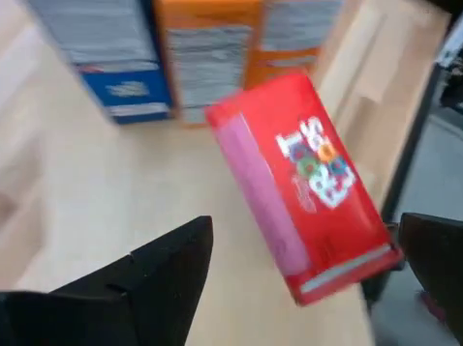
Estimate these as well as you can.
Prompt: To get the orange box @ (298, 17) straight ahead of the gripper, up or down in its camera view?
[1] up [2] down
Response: [1]

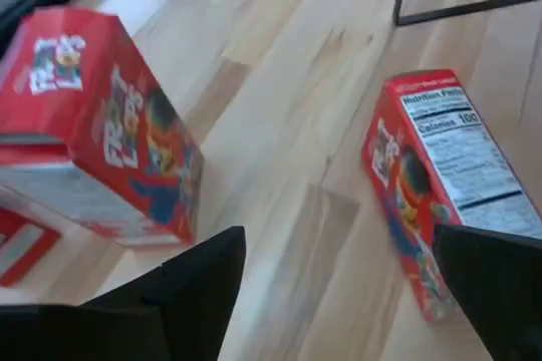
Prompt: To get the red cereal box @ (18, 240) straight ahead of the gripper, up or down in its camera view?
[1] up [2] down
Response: [2]

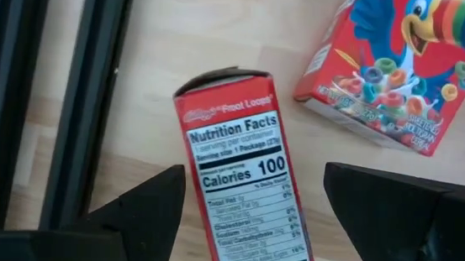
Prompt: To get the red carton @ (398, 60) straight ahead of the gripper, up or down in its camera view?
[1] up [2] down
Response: [1]

